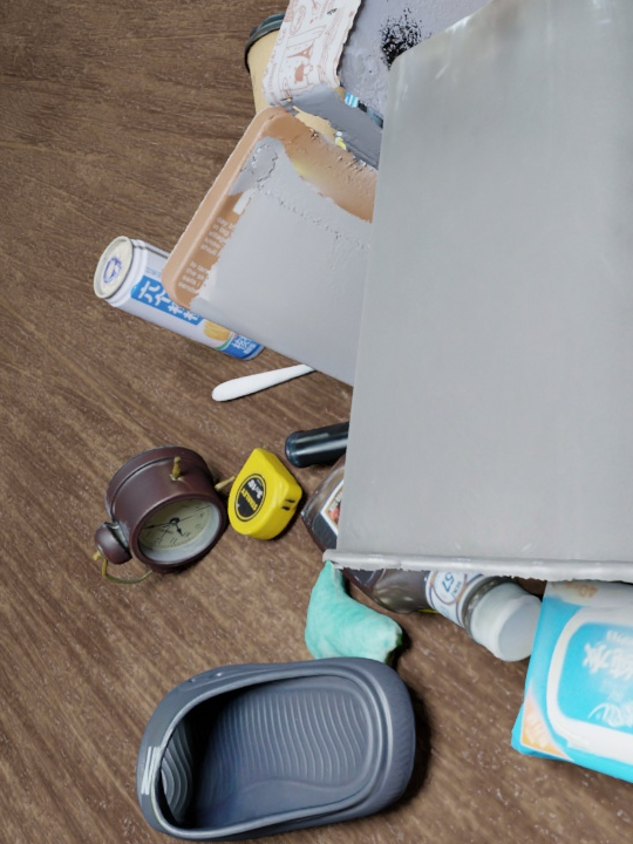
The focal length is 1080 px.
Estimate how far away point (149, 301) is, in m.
0.81
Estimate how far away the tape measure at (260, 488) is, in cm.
76.9
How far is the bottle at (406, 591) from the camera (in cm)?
61.7
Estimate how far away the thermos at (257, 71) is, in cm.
85.0
